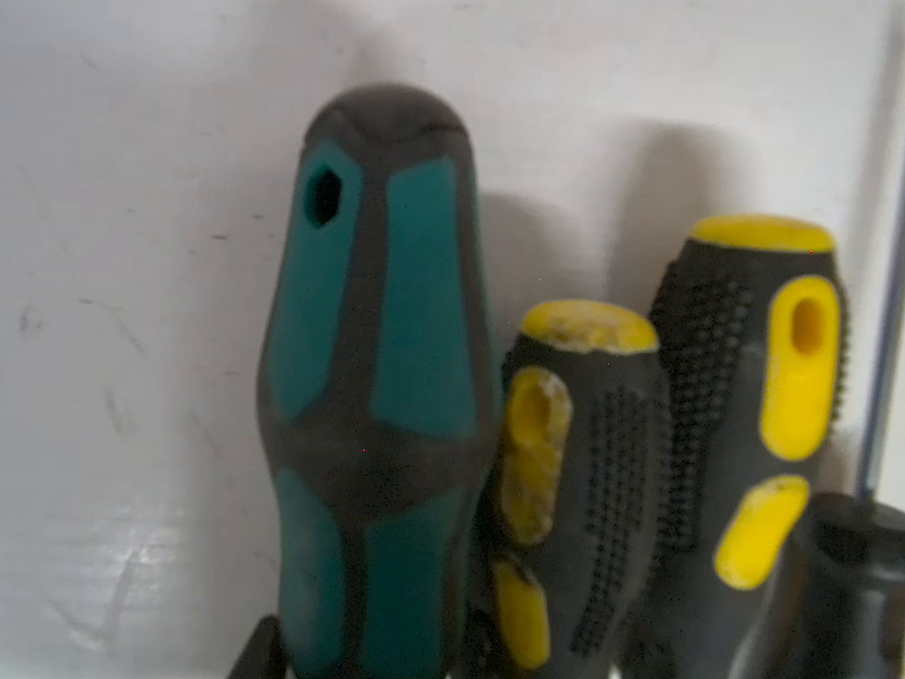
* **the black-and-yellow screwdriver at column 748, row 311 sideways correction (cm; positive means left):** -5
